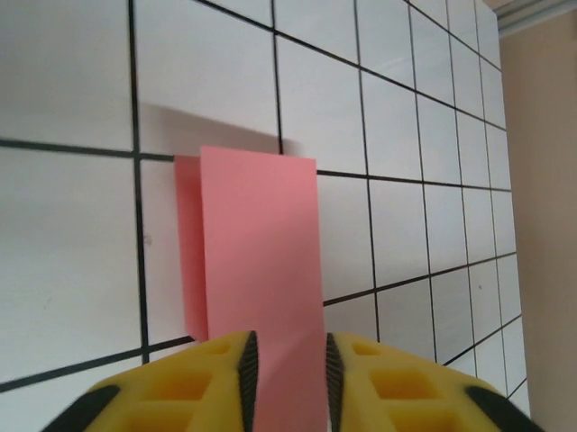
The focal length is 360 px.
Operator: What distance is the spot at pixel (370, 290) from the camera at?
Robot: 12.1 inches.
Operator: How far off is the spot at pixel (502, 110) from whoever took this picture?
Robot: 22.7 inches.
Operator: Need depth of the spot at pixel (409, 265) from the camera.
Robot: 13.9 inches.
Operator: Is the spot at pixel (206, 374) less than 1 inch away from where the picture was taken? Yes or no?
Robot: No.
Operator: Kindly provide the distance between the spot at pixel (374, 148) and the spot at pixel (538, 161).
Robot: 17.4 inches.
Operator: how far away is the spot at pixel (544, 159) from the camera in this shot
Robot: 23.3 inches.
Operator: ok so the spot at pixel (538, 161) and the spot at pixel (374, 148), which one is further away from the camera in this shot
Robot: The spot at pixel (538, 161).
